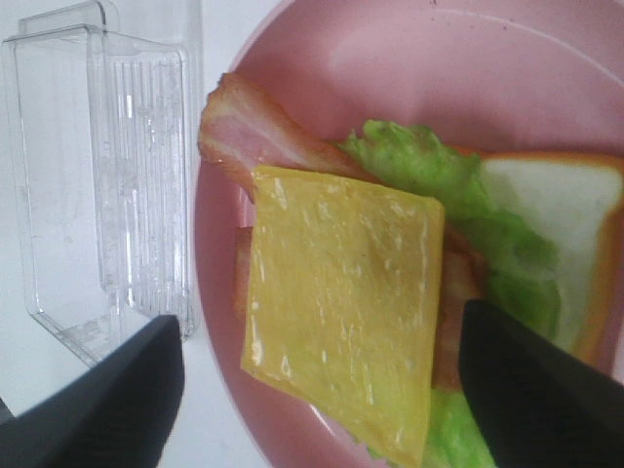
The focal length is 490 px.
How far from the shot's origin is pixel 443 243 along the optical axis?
0.136m

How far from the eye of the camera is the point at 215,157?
0.657 ft

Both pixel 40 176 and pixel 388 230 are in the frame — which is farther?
pixel 40 176

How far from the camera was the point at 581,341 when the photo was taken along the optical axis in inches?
4.91

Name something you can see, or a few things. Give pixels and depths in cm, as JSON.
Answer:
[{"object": "cheese", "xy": [336, 303], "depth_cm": 16.4}]

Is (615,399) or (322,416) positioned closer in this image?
(615,399)

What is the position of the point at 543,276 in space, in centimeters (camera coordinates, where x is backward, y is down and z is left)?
(-12.3, 1.5, -5.8)

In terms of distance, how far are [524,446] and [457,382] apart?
0.165 ft

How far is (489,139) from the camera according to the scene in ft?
0.494

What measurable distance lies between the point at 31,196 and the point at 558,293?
34.1 cm

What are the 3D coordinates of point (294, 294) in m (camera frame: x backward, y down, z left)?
(-0.176, 0.028, 0.006)

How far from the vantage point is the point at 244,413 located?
0.218m

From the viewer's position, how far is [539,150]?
0.141 meters

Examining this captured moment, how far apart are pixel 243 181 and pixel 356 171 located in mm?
57

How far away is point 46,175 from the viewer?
358 millimetres

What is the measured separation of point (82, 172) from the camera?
0.366 metres
